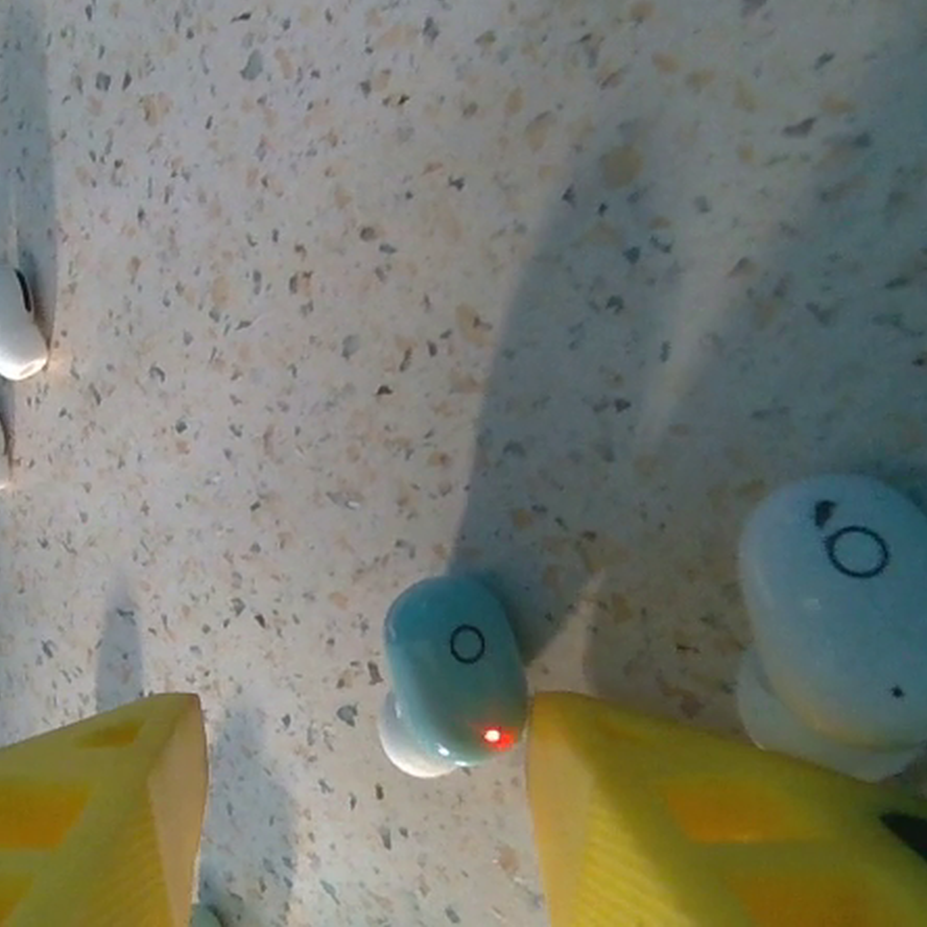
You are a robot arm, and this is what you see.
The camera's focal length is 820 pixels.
Q1. Which one's nearer, the paler earbud near (852, 616) or the teal earbud near (454, 669)?
A1. Should be the paler earbud.

Q2. Looking at the picture, what's the actual width of the teal earbud near (454, 669) (centimetres)?
A2. Approximately 1.6 centimetres.

Q3. What's the 3D distance the paler earbud near (852, 616) to the teal earbud near (454, 669) (centimetres)?
A3. It's about 4.0 centimetres.

